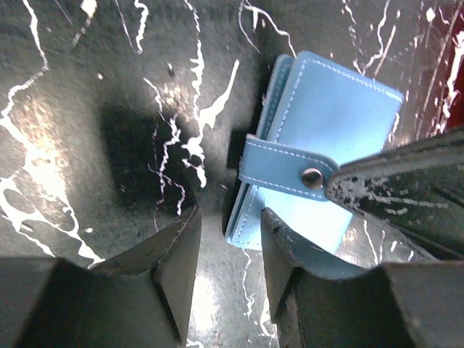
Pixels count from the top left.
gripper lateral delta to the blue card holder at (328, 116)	right by 2 in
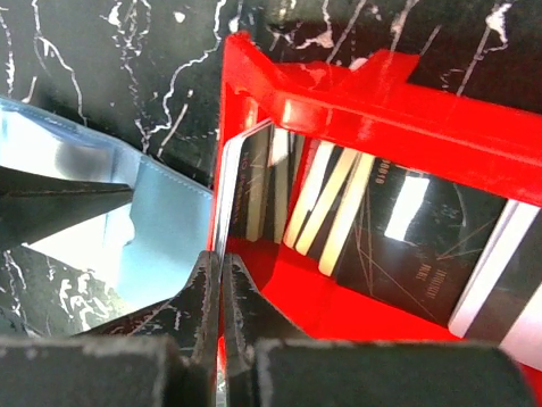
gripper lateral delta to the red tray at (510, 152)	right by 2 in
